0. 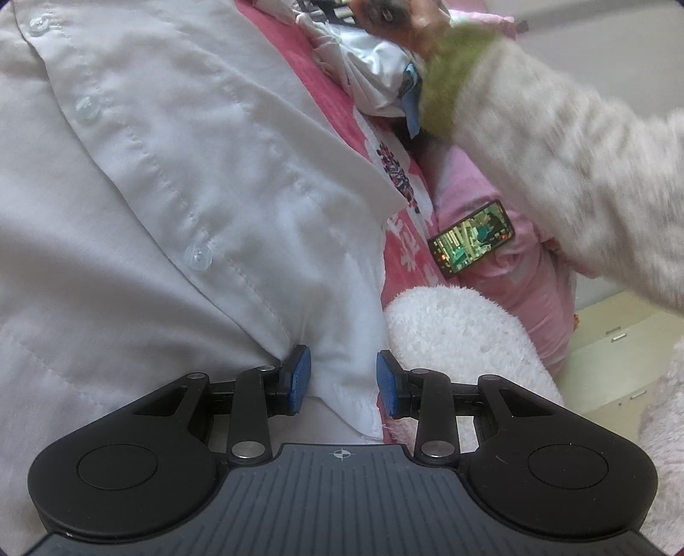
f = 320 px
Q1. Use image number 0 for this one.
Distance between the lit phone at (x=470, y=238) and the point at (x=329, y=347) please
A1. 41.8 cm

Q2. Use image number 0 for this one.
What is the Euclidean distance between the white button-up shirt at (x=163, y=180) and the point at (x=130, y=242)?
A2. 3.0 cm

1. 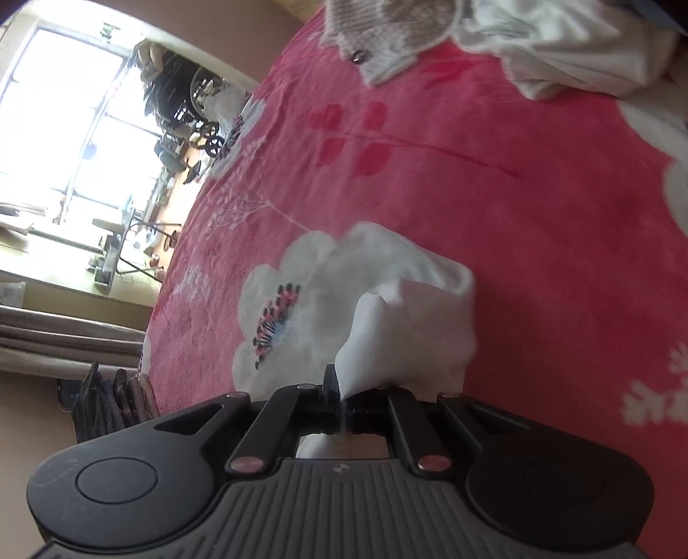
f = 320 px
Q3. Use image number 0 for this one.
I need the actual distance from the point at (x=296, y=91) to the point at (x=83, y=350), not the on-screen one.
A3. 25.0 cm

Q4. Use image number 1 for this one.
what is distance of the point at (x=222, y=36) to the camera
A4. 101.7 cm

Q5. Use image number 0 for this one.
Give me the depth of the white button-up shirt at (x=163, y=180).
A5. 10.4 cm

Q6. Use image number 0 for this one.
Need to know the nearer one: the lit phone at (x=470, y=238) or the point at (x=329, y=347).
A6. The point at (x=329, y=347)

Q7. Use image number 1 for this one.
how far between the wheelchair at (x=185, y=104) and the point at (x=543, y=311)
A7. 205.9 cm

